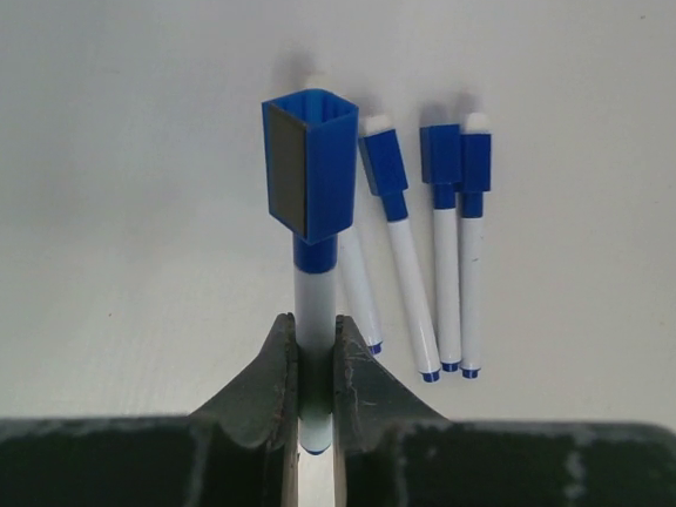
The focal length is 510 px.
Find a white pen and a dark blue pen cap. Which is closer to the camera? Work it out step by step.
White pen: pixel (378, 137), depth ≈ 19.0 cm
Dark blue pen cap: pixel (309, 117), depth ≈ 8.1 cm
Compare the depths: 8.1 < 19.0
Closer to the camera: dark blue pen cap
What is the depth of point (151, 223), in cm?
18.5
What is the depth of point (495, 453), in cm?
3.3
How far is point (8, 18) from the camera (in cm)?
16.3
